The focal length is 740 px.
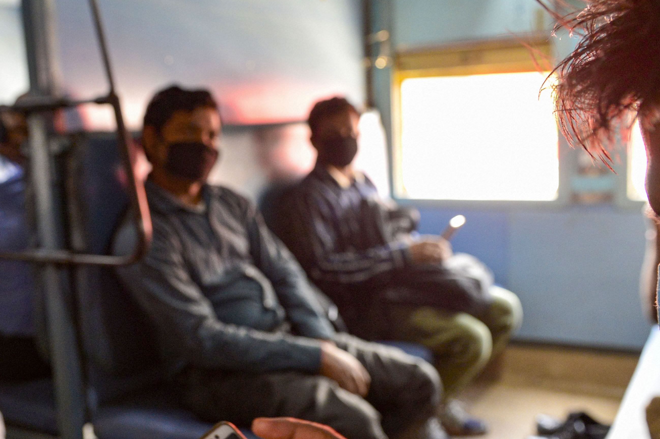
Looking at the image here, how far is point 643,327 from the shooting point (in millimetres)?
4147

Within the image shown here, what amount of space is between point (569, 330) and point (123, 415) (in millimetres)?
2868

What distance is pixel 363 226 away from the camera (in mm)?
3509

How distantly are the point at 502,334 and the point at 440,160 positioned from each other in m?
1.00

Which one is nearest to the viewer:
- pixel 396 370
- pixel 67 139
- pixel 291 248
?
pixel 67 139

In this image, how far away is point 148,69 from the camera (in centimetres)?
274

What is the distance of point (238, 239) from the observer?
261cm

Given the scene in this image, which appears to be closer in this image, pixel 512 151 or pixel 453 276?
pixel 512 151

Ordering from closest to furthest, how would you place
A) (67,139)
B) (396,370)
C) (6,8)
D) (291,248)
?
(67,139), (396,370), (291,248), (6,8)

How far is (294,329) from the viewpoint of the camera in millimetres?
2706

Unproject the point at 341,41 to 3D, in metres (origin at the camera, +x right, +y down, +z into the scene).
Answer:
(0.06, -1.01, 4.26)

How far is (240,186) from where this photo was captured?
3117 mm

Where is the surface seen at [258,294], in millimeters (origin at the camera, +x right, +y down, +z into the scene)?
(-246, 257, 2512)

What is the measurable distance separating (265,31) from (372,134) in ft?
3.32

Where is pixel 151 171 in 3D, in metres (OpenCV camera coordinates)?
(-0.58, -0.16, 2.39)

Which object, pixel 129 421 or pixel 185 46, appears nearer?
pixel 129 421

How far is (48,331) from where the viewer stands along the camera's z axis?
7.56ft

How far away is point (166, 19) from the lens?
9.32 feet

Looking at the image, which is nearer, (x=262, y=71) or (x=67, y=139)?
(x=67, y=139)

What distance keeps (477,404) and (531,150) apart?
1363mm

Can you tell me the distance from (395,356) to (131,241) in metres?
1.00

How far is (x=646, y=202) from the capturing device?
0.66 m

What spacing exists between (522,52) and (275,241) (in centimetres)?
179
